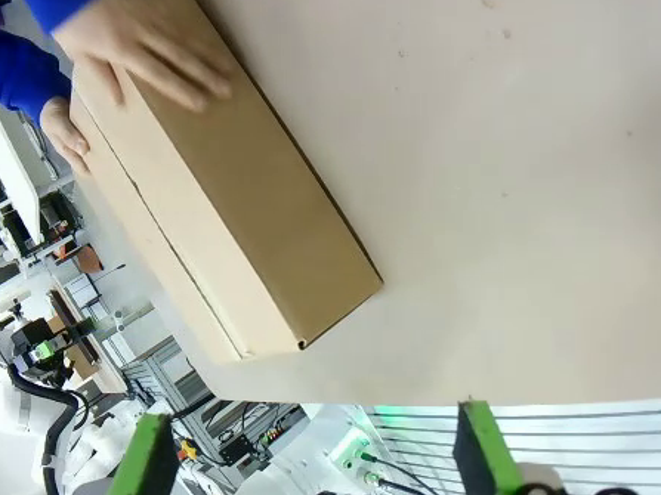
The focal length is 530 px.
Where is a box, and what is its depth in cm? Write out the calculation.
Position in the image: (218, 198)
Edges: (126, 74), (317, 337)
Size in the image = sqrt((317 - 126)^2 + (337 - 74)^2) = 325 px
Physical size ≈ 27.0 cm
Depth = focal length * physical size / size in the image = 530 * 27.0 / 325 = 44.0 cm
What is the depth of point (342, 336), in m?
0.586
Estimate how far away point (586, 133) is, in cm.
26.3
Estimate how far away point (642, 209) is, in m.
0.257
